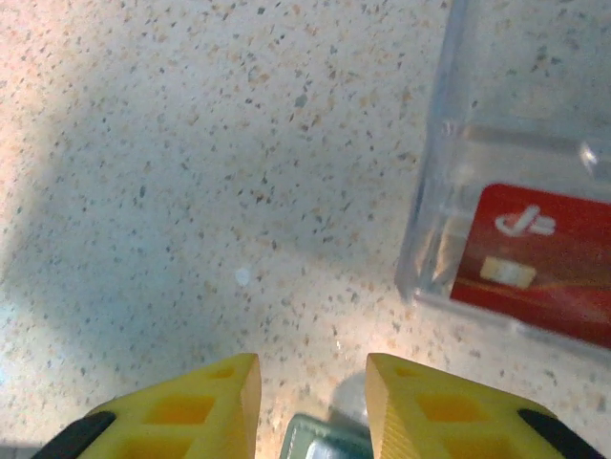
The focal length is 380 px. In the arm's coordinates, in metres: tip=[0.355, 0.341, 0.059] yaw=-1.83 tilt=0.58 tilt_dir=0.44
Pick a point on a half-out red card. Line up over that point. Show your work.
Half-out red card: at (536, 263)
Spot straight below the gripper: (360, 327)
Offset right in the image ≈ 0.053 m
Offset up in the image ≈ 0.025 m
Image right, in the arm's axes = (cos(yaw), sin(yaw)) = (cos(-1.83), sin(-1.83)) = (-0.256, -0.967)
Image up, in the arm's axes = (-sin(yaw), cos(yaw)) = (0.967, -0.256)
Move = offset right × image right + offset up × image up = 0.053 × (-0.256, -0.967) + 0.025 × (0.967, -0.256) = (0.011, -0.058) m
Goal = tip + move = (0.355, 0.341) + (0.011, -0.058) = (0.366, 0.283) m
Distance to move = √(0.011² + (-0.058)²) = 0.059 m
Lined up before moving (within 0.02 m)? 0.059 ≥ 0.02, so no
